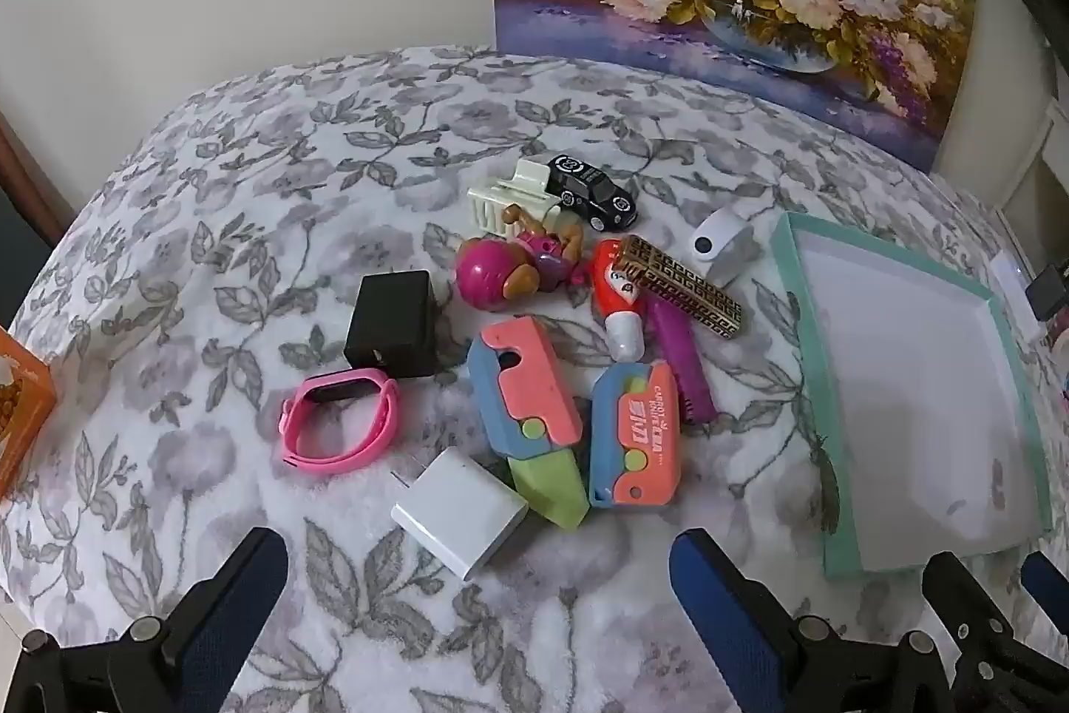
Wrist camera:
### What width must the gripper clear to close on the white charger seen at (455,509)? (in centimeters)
4.4 cm

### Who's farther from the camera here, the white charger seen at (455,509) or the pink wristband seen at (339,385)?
the pink wristband

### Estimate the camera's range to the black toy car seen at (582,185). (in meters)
0.261 m

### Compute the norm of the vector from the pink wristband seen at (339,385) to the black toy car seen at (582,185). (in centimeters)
19.2 cm

